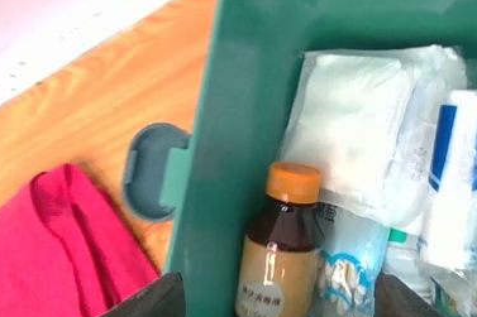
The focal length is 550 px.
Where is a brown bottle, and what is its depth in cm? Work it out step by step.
Pixel: (276, 277)
Opposite edges: (243, 247), (317, 258)
Size in pixels = √((317 - 243)² + (258 - 247)²) = 75 px
Real size ≈ 4.1 cm
Distance = focal length · real size / size in pixels = 550 · 4.1 / 75 = 30.1 cm
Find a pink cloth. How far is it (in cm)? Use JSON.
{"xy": [49, 263], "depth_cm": 39.3}
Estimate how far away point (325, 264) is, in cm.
31.5
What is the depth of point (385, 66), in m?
0.295
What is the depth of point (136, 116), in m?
0.400
